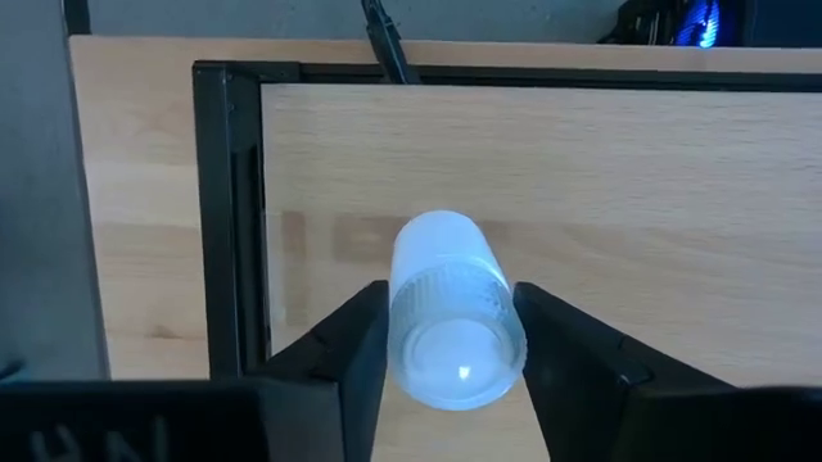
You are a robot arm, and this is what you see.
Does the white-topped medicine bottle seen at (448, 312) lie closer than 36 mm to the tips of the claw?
yep

